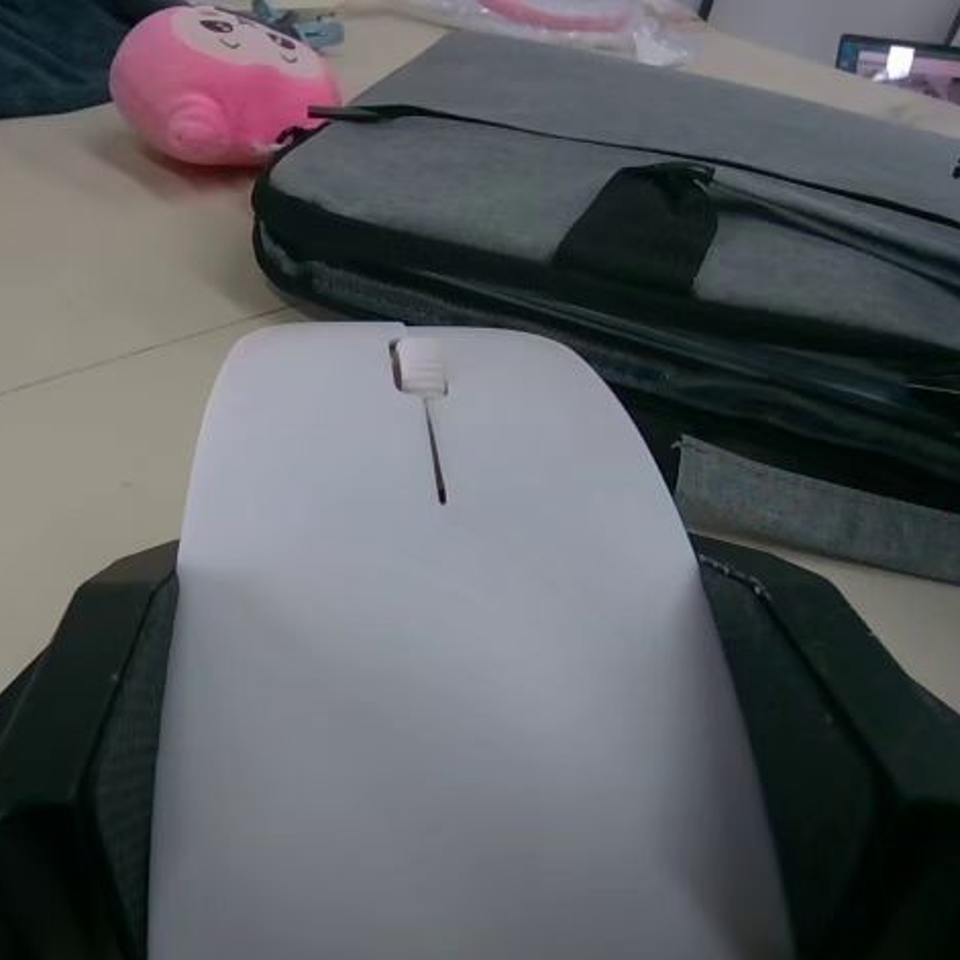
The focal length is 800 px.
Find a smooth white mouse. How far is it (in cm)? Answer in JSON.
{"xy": [455, 755], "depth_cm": 7.2}
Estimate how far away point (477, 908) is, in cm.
6.6
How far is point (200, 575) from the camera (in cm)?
8.3
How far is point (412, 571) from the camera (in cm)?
8.3
